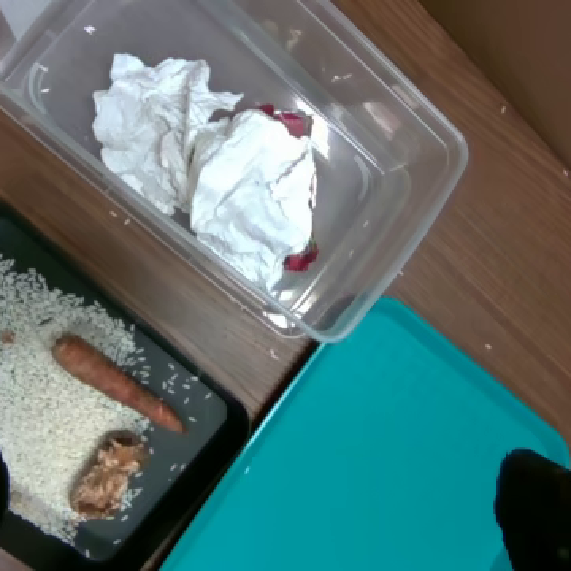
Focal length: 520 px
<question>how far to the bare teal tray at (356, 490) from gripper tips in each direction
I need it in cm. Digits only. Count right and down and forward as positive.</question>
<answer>(+9.2, +30.0, +26.8)</answer>
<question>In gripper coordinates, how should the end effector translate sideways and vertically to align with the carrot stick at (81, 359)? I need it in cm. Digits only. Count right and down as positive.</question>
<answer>(-12.9, +14.5)</answer>
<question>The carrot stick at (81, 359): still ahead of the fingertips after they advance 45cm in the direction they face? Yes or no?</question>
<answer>No.</answer>
